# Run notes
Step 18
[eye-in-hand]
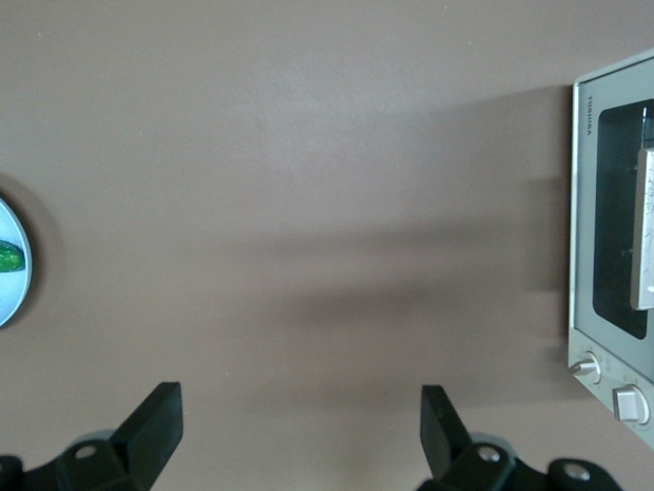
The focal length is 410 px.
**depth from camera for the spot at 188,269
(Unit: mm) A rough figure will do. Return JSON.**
{"result_mm": 544}

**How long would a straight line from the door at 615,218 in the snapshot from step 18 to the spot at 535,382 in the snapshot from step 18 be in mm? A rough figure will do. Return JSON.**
{"result_mm": 259}

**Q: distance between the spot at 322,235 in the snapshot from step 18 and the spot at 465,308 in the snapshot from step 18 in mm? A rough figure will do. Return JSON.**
{"result_mm": 215}

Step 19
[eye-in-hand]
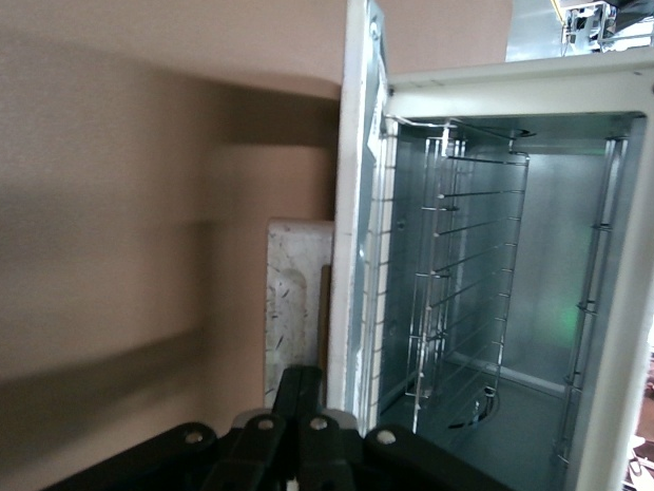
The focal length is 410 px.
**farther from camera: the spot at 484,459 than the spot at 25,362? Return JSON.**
{"result": true}

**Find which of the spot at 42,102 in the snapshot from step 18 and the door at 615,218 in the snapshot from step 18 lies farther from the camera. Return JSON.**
{"result": "spot at 42,102 in the snapshot from step 18"}

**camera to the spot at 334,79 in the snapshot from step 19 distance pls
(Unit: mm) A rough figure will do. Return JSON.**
{"result_mm": 294}

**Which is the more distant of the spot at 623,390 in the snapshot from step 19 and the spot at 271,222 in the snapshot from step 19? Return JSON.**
{"result": "spot at 623,390 in the snapshot from step 19"}

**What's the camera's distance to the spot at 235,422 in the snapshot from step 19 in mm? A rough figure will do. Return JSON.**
{"result_mm": 110}

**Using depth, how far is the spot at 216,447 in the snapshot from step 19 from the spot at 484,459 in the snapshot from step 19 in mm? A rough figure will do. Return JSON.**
{"result_mm": 312}

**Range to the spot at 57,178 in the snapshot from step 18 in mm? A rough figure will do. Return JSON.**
{"result_mm": 528}

